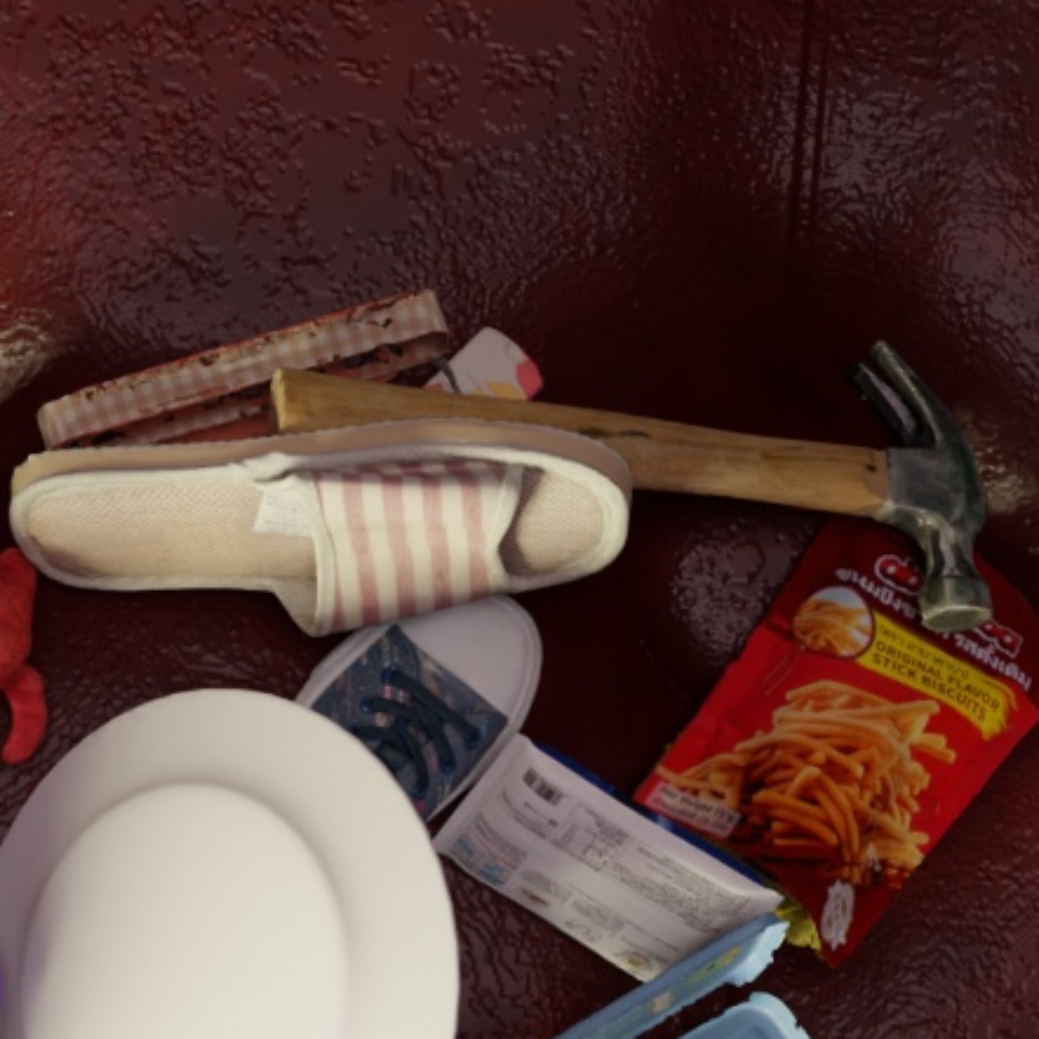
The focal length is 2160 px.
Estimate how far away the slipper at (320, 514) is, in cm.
89.8
